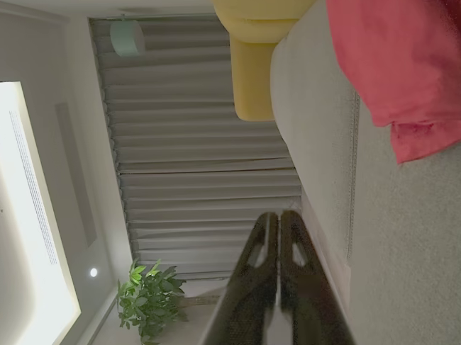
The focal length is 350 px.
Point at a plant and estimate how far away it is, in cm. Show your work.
Position in the image: (150, 293)
Edges: (118, 309), (179, 303)
Apparent size = √((179 - 118)² + (309 - 303)²) = 61 px
True size ≈ 59.0 cm
Distance from the camera = focal length · true size / apparent size = 350 · 59.0 / 61 = 338.5 cm
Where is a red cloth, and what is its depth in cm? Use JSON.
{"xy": [421, 63], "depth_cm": 15.1}
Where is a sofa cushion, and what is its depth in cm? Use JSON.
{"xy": [314, 97], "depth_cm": 72.6}
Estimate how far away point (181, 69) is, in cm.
346.4
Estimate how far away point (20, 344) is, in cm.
251.3
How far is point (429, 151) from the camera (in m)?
0.185
